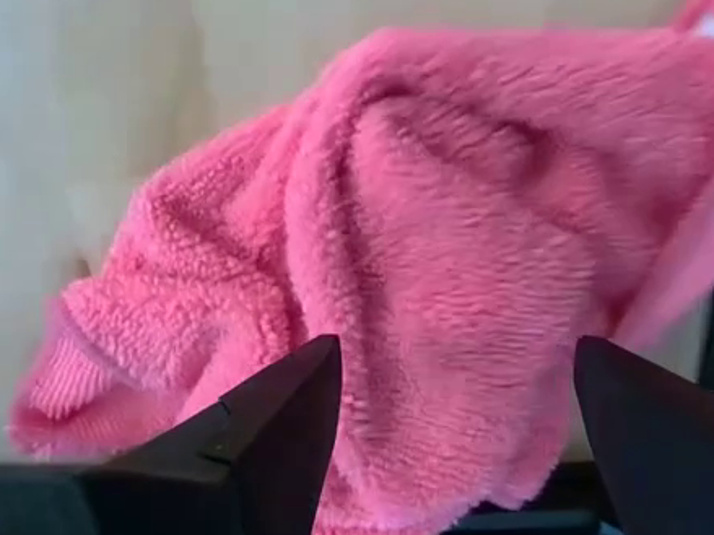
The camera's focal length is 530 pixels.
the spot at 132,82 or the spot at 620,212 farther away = the spot at 132,82
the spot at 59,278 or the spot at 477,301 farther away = the spot at 59,278
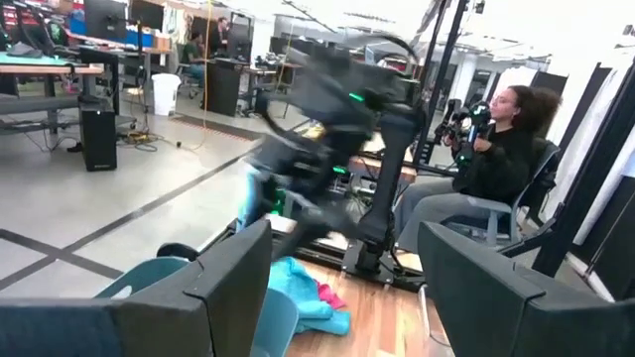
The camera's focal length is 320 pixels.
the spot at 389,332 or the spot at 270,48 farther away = the spot at 270,48
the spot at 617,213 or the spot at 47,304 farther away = the spot at 617,213
